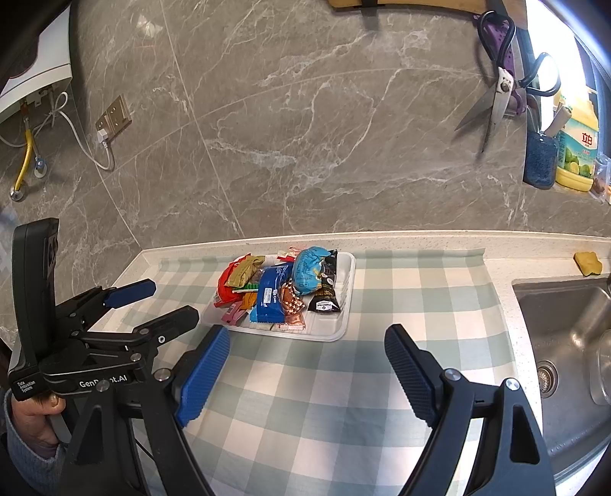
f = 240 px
Input: Judging from the image, how far is the dark blue bar at pixel (272, 292) from the white ribbed tray at pixel (342, 305)? (in centimetres) Leave out the unit.
Output: 11.7
Input: how far the cloth at pixel (401, 289) from the teal bag at pixel (310, 267)
(in centimetres) Leave out the unit.
Output: 16.9
Input: Camera-to-white ribbed tray at pixel (342, 305) range? (in centimetres) Leave out the unit.
Output: 38.1
Input: From the point at (248, 406), how far is the point at (323, 387)? (in centimetres) Leave out the unit.
Output: 11.7
